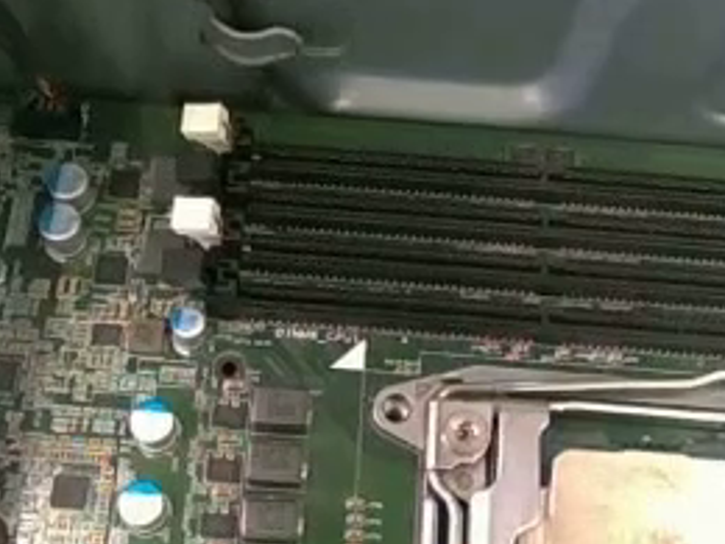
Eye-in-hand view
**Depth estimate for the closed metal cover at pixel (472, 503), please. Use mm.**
Approximately 198 millimetres.

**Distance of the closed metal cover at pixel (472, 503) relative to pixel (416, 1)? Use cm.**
Approximately 9.2 centimetres.

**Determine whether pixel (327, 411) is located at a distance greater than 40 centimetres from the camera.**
Nope.

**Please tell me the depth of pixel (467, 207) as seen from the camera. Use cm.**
Approximately 22.4 centimetres.

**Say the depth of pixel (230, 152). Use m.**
Approximately 0.216 metres.

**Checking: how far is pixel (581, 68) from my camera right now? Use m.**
Approximately 0.220 metres.

